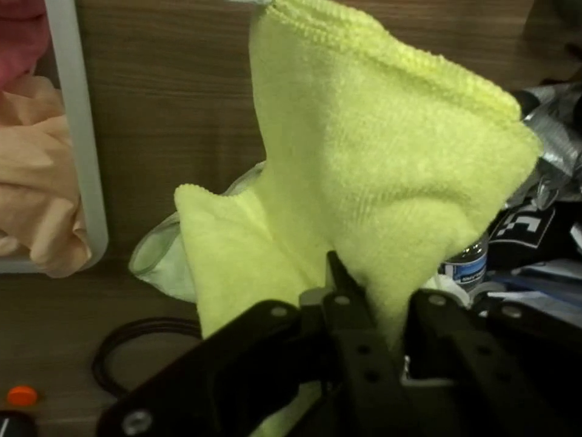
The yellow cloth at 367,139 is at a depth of 5.1 in.
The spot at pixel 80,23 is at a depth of 13.7 in.
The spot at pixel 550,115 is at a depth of 17.0 in.
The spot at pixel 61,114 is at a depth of 13.8 in.
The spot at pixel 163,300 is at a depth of 21.8 in.
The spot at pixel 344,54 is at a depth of 5.0 in.
